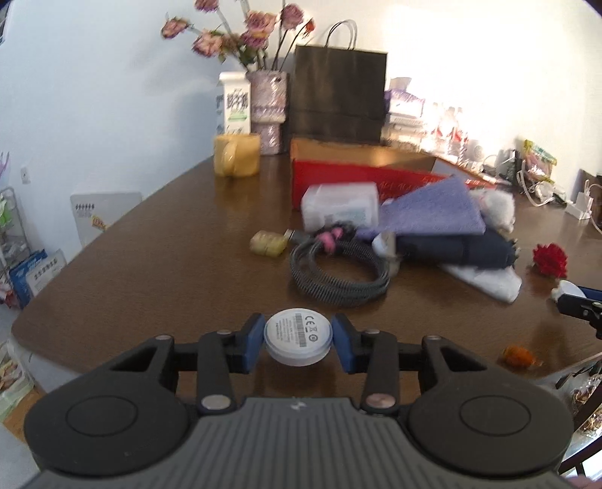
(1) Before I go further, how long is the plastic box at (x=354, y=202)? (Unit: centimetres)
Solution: 8.4 centimeters
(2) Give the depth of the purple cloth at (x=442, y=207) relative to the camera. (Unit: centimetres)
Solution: 28.3 centimeters
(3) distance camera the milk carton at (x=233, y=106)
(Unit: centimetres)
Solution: 62.9 centimeters
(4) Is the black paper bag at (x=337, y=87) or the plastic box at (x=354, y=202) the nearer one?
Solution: the plastic box
